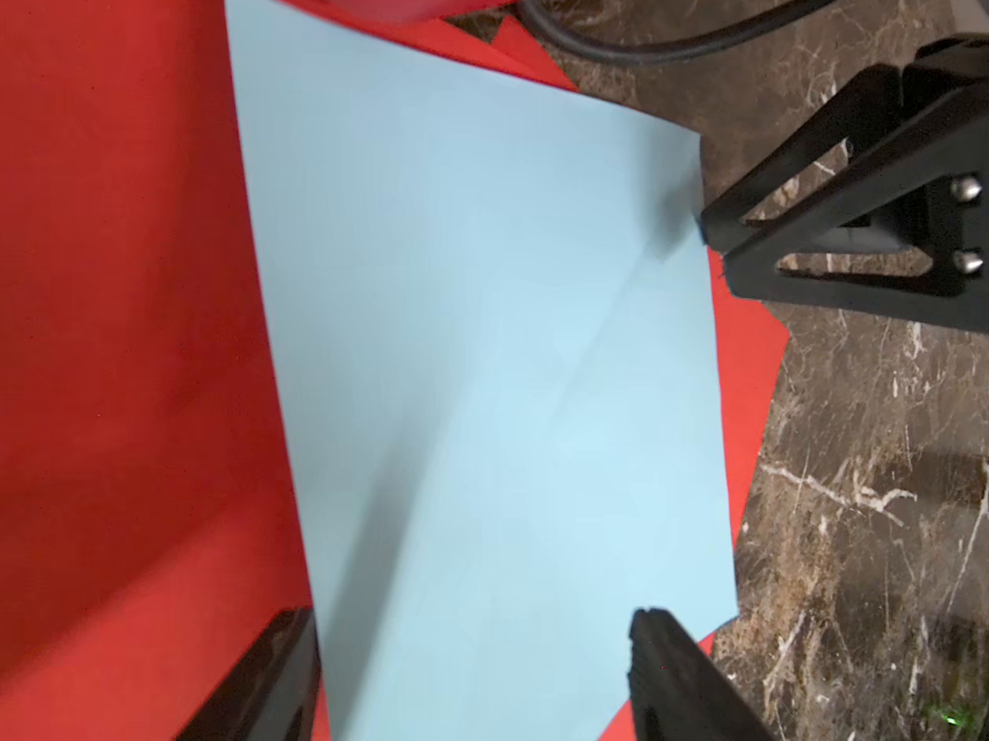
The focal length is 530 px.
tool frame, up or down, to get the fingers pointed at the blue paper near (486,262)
Up
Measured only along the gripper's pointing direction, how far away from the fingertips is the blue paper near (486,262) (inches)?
3.4 inches
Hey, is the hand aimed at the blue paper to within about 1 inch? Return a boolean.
False
